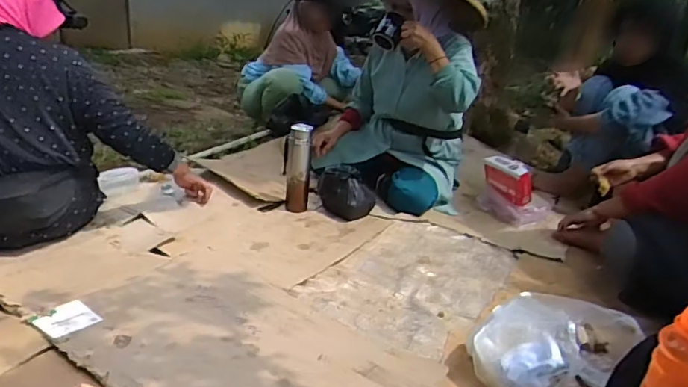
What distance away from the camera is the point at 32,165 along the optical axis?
1.400 metres

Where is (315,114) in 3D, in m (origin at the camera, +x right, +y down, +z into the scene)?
(-0.162, -0.444, 2.956)

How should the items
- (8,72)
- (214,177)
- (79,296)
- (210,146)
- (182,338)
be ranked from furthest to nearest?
(210,146), (214,177), (8,72), (79,296), (182,338)

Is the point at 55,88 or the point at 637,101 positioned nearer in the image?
the point at 55,88

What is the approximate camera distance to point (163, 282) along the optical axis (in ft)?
4.283

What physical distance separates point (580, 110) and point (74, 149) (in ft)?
6.979

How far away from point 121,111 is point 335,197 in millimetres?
740

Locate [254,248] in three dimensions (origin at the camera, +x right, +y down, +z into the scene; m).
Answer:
(-0.266, 0.162, 1.552)

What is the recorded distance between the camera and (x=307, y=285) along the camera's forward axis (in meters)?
1.370

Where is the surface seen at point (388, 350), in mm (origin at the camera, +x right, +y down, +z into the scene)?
(96, 338, 1130)

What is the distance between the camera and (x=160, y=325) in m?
1.118

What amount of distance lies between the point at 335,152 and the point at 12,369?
53.05 inches

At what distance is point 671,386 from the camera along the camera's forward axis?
0.629 m

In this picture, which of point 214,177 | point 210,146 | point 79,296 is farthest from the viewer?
point 210,146

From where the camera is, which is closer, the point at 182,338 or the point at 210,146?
the point at 182,338

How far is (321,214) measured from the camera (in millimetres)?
1869

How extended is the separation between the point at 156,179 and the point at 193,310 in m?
0.984

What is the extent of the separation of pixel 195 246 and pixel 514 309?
875 millimetres

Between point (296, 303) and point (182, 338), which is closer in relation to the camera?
point (182, 338)

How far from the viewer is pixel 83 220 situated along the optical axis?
1583mm

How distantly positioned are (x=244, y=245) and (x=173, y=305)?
0.385 metres

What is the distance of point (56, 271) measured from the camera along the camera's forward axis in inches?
52.10

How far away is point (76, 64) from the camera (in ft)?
4.720
